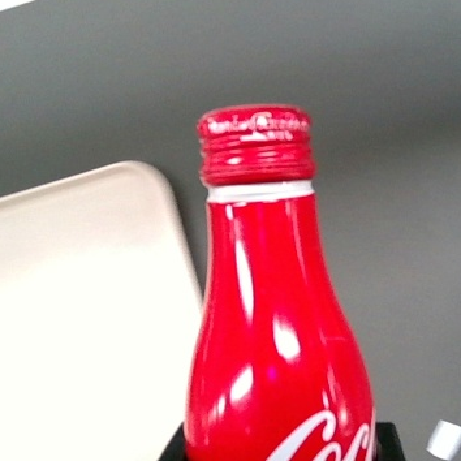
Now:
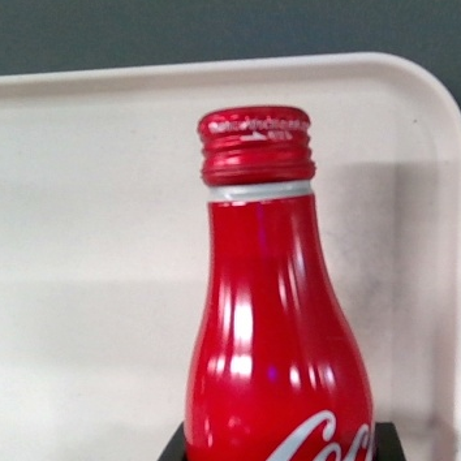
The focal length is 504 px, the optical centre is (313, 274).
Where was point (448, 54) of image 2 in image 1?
[143, 149]
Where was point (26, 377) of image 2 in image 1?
out of view
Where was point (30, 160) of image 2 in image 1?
out of view
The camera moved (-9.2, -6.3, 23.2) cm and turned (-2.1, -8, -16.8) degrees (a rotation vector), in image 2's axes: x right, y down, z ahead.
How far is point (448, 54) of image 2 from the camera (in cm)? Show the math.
Same point in image 1: (143, 149)
Lens distortion: small
Without the rotation = (143, 149) rotated by (2.1, 8, 16.8) degrees = (260, 101)
Parallax in x = 260 − 448 = -188 px
Pixels from centre = 260 − 313 = -53 px
Depth = (focal length × move right − pixels from centre × move ahead) / parallax = (504 × (-9.2) − (-53) × 23.2) / (-188) = (-4636.8 − (-1229.6)) / (-188) = -3407.2 / (-188) = 18.1 cm
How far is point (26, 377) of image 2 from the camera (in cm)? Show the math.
Same point in image 1: out of view, so can't triangulate
Depth by eye ≈ 21.3 cm
